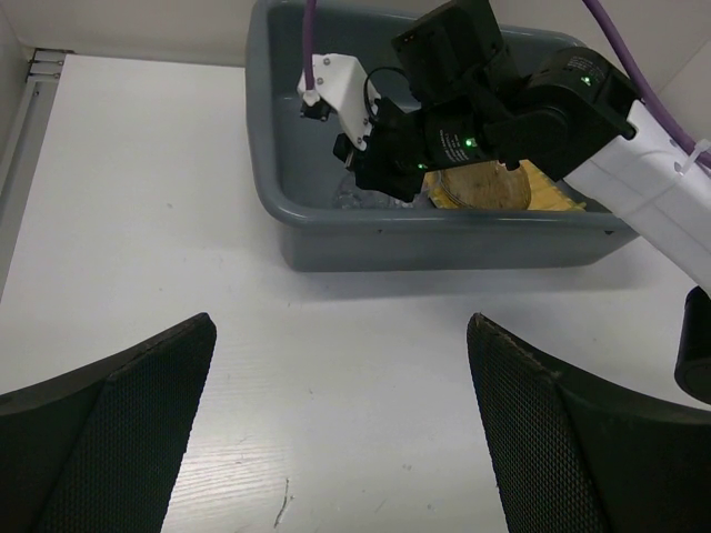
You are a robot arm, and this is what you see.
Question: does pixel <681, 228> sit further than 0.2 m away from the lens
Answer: Yes.

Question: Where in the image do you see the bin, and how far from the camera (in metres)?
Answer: <444, 239>, 0.471 m

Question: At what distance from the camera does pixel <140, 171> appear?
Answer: About 0.546 m.

